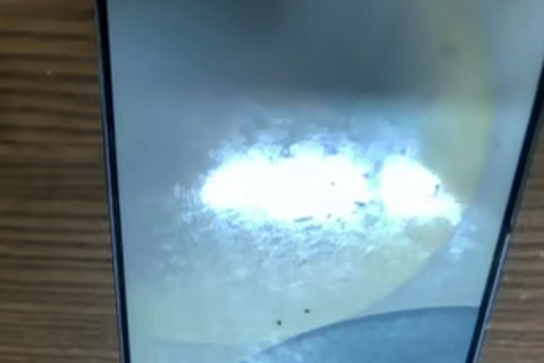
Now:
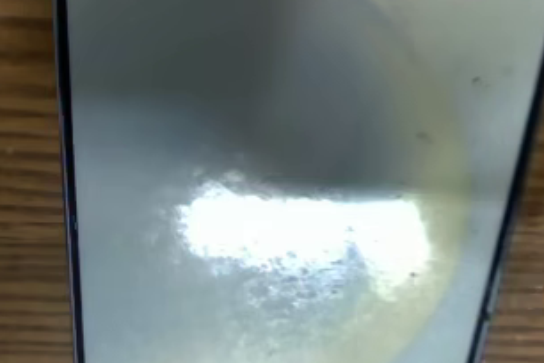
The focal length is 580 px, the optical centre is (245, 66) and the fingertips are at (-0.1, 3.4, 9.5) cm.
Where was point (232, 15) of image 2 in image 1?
out of view
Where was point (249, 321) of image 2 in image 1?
[280, 233]
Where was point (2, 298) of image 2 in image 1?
[44, 216]
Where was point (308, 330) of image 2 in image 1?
[336, 241]
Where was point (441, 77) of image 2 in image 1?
out of view
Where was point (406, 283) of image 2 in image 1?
[431, 196]
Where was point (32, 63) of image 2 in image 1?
out of view
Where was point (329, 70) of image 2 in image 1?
out of view
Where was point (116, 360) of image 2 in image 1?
[152, 274]
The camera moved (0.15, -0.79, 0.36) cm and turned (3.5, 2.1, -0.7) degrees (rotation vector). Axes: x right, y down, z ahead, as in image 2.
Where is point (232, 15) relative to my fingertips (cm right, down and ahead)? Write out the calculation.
Match in image 1: out of view, so can't triangulate
Estimated depth ≈ 9.4 cm
Right of the camera = (x − centre x) × depth ÷ focal length = (232 − 245) × 9.4 ÷ 580 = -0.2 cm
Down from the camera = (y − centre y) × depth ÷ focal length = (15 − 66) × 9.4 ÷ 580 = -0.8 cm
Offset = (right, down, depth) − fingertips = (-0.2, -0.8, 9.4) − (-0.1, 3.4, 9.5) = (-0.1, -4.2, -0.1) cm
If I closed now, would that point be between the fingertips? no
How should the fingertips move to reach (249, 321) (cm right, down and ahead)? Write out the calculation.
Match in image 1: (280, 233)
Lens distortion: small
With the camera's turn undone = (280, 233) rotated by (-3.5, -2.1, 0.7) degrees = (257, 272)
Shift in y = 272 − 321 = -49 px
Pixels from centre = 272 − 66 = 206 px
Depth = (focal length × move down − pixels from centre × move ahead) ÷ shift = (580 × (-0.79) − 206 × 0.36) ÷ (-49) = (-458.2 − 74.16) ÷ (-49) = -532.36 ÷ (-49) = 10.9 cm
Right of the camera = (x − centre x) × depth ÷ focal length = (249 − 245) × 10.9 ÷ 580 = 0.1 cm
Down from the camera = (y − centre y) × depth ÷ focal length = (321 − 66) × 10.9 ÷ 580 = 4.8 cm
Offset = (right, down, depth) − fingertips = (0.1, 4.8, 10.9) − (-0.1, 3.4, 9.5) = (0.2, 1.4, 1.4) cm
If I closed now, would that point be between the fingertips? no
